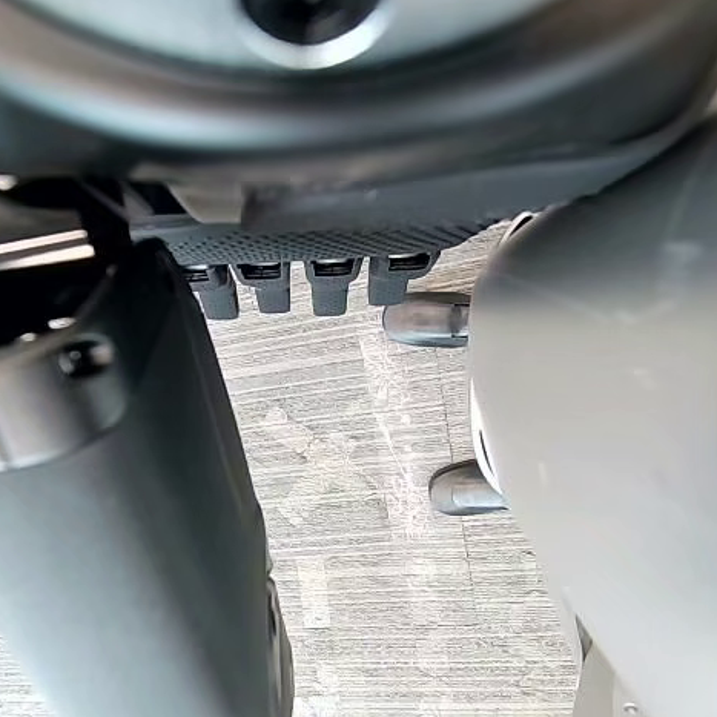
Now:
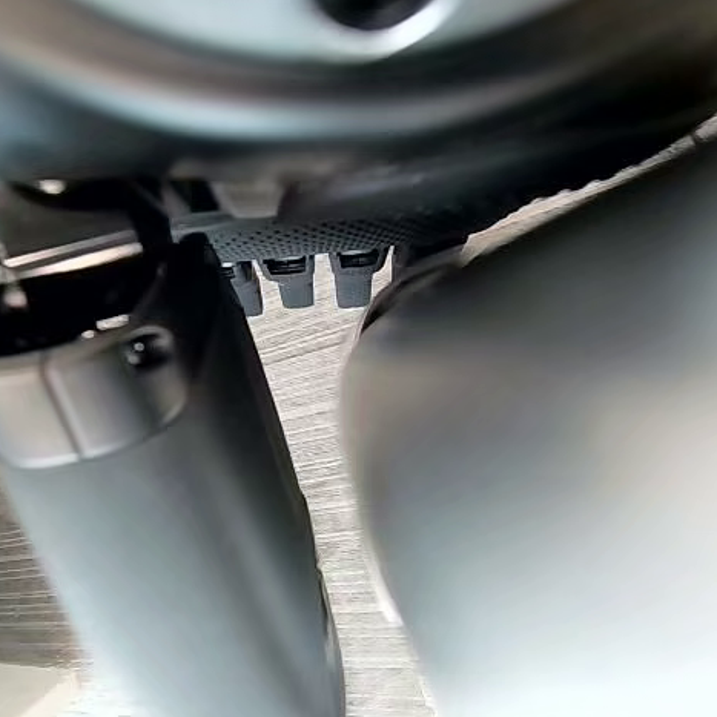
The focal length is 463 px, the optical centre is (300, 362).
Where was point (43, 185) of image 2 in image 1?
moved
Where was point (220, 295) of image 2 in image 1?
on the gripper
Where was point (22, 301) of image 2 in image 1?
on the gripper
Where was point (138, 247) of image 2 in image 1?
moved
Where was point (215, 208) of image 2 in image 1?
on the gripper
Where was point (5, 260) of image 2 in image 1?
on the gripper
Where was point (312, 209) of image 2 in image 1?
on the gripper
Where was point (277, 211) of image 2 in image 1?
on the gripper
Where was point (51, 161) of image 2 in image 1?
on the gripper
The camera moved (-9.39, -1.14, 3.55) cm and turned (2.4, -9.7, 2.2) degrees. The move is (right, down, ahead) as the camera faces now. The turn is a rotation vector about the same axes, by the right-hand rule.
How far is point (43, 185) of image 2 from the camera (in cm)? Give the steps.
In image 1: it moved, so can't triangulate
Depth by eye ≈ 5.3 cm
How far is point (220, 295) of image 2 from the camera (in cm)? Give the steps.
In image 1: it moves with the camera, so can't triangulate
Depth by eye ≈ 6.2 cm
